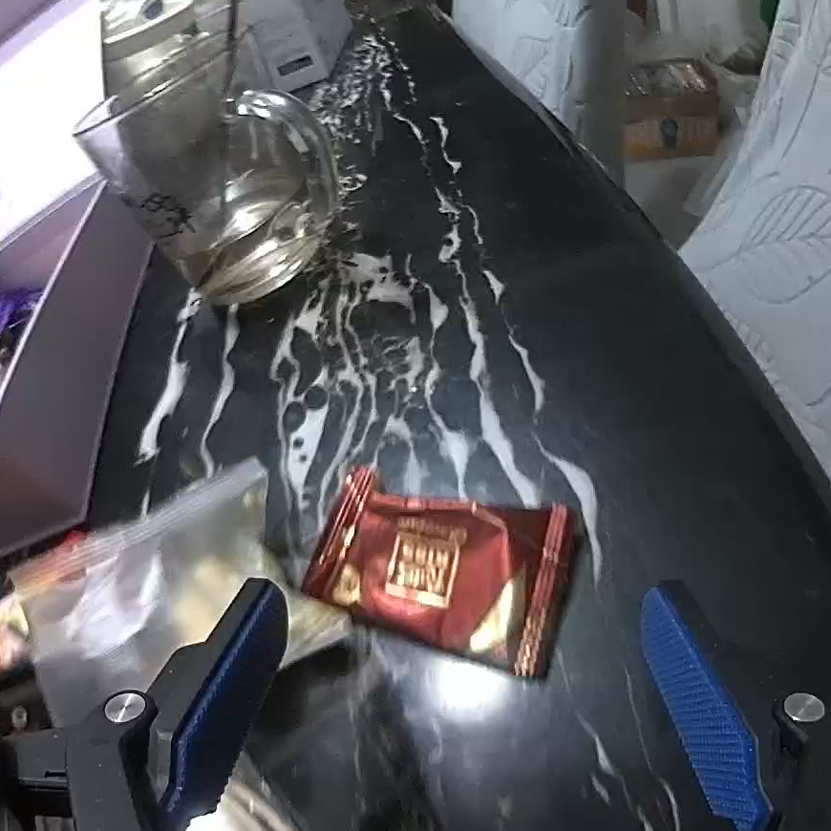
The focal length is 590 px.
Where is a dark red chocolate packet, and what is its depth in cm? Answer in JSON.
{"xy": [468, 578], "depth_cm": 13.7}
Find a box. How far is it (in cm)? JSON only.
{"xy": [44, 432], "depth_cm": 19.0}
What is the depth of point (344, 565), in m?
0.15
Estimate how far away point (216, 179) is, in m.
0.20
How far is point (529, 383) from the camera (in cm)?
18.3
